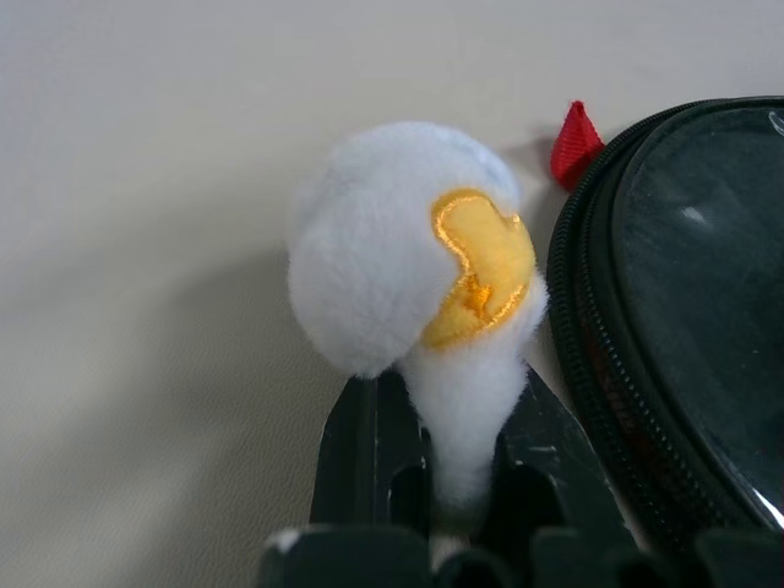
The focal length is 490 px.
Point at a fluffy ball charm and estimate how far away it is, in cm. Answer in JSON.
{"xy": [410, 245], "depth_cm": 6.2}
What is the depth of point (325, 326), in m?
0.063
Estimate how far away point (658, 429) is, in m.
0.090
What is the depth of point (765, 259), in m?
0.126
